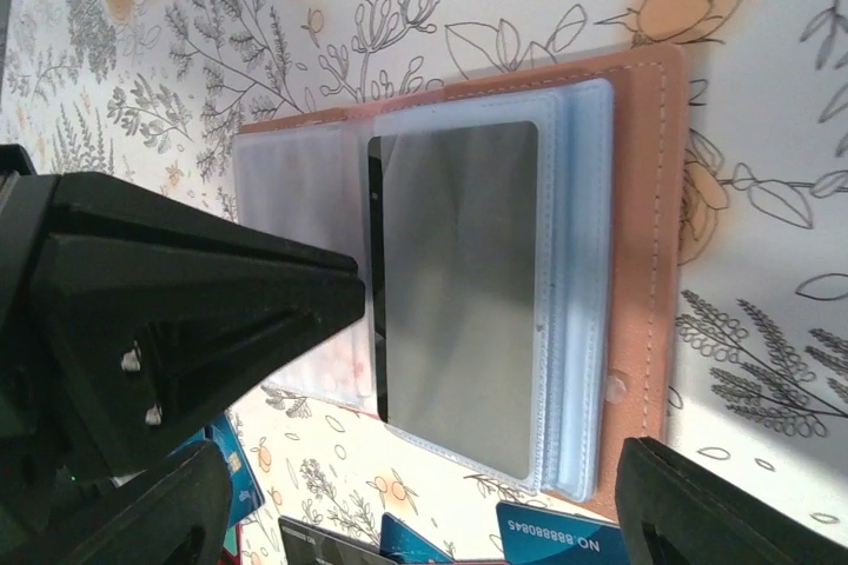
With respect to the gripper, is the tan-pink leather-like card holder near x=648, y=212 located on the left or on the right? right
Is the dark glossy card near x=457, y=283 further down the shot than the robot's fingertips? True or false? false
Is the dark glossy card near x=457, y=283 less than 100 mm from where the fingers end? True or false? true
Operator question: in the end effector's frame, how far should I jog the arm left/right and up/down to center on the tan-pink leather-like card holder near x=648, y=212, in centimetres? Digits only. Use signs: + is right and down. [4.5, -4.1]
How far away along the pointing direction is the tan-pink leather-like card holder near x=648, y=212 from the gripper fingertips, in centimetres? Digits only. 3.1
